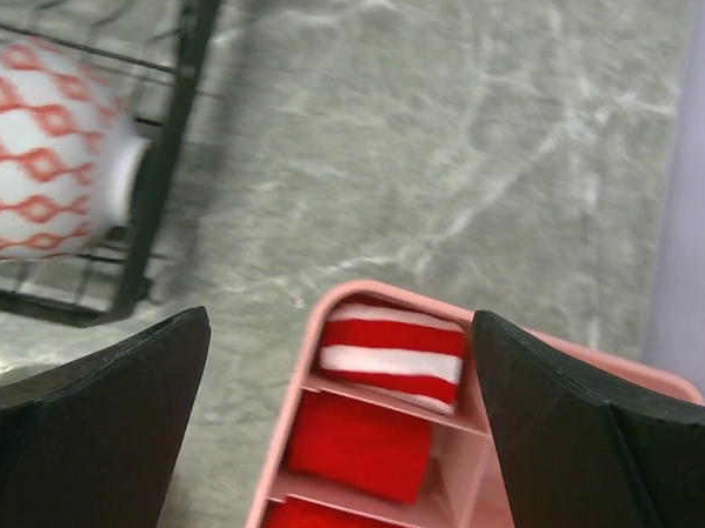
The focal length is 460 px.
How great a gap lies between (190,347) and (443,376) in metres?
0.17

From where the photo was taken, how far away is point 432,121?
0.34m

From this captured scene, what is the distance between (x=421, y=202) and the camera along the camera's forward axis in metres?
0.33

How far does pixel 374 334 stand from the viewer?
264 mm

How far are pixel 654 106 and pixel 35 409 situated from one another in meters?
0.43

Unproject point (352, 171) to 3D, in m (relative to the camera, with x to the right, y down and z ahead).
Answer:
(0.000, -0.066, 0.329)

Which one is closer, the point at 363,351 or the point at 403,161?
the point at 363,351

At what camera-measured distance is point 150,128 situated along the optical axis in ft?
1.02

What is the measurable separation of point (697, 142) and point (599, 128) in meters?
0.08

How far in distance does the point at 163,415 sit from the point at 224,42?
28.5 centimetres

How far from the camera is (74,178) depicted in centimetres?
21.0

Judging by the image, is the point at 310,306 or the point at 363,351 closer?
the point at 363,351

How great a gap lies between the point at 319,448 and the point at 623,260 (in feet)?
0.87

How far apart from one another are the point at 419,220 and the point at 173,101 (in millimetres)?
177

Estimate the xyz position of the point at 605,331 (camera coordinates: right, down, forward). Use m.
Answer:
(0.192, 0.051, 0.348)

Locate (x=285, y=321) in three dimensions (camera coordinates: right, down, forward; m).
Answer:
(-0.046, 0.040, 0.319)

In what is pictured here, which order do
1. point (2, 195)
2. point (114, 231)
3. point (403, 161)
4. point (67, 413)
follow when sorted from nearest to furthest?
point (67, 413) < point (2, 195) < point (114, 231) < point (403, 161)

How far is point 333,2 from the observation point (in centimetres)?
33.2

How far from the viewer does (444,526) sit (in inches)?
10.40

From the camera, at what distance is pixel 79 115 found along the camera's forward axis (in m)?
0.21

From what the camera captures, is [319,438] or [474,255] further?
[474,255]

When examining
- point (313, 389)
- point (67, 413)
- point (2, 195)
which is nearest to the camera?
point (67, 413)

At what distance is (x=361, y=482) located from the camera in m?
0.26
